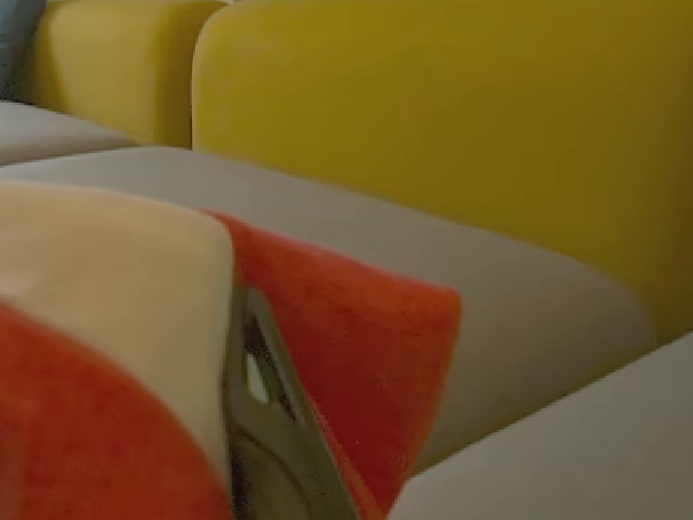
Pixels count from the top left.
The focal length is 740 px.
In this image, the depth of point (17, 99) is roughly 208cm.
Measured in 3D, the distance from point (457, 111) to point (17, 99) is 151cm.
Point (380, 6) lies at roughly 124cm from the camera.
The z-distance from the camera to point (295, 75) is 133cm.
When point (565, 228) and point (102, 104) are compared by camera distance, the farther is point (102, 104).
The distance from the camera to point (642, 44) comes out to 96cm.
